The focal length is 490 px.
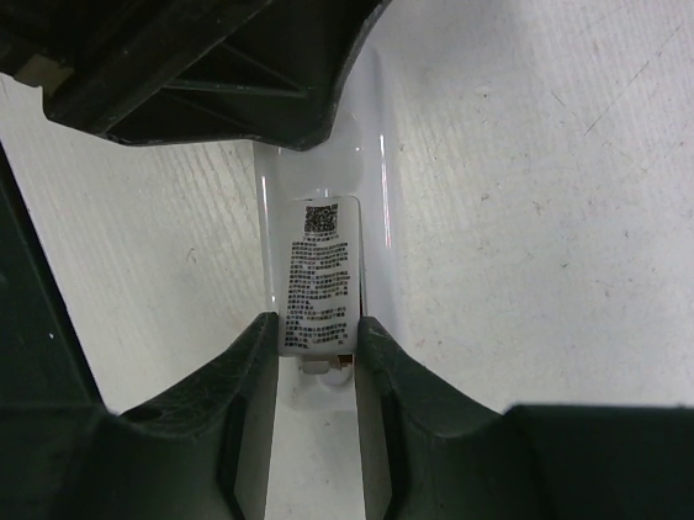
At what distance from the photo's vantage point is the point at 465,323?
0.190 meters

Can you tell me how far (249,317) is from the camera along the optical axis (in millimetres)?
192

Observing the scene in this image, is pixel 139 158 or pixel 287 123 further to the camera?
pixel 139 158

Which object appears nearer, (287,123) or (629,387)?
(287,123)

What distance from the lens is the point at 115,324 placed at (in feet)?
0.636

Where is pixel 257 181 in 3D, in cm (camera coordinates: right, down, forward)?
(-3.4, -2.9, 18.2)

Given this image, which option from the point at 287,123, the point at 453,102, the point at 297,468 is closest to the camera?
the point at 287,123

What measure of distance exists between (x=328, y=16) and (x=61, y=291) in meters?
0.159

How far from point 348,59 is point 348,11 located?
15 mm

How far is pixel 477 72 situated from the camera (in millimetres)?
178

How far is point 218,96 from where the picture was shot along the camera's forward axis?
12.0 cm

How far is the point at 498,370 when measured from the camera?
192 mm

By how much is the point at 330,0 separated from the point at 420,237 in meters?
0.105

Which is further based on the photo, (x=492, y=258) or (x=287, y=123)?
(x=492, y=258)

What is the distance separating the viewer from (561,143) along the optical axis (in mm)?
180

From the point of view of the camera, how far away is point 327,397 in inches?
7.55

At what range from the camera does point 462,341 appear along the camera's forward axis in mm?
191

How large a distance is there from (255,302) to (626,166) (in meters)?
0.148

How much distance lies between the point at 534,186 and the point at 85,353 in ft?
0.624

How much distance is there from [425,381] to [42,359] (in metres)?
0.177

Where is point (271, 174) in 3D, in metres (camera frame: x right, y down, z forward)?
(-0.026, -0.030, 0.169)

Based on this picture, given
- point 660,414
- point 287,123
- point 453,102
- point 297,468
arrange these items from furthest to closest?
point 297,468 → point 453,102 → point 287,123 → point 660,414

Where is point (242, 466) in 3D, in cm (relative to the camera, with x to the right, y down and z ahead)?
(-1.7, 3.3, 7.6)
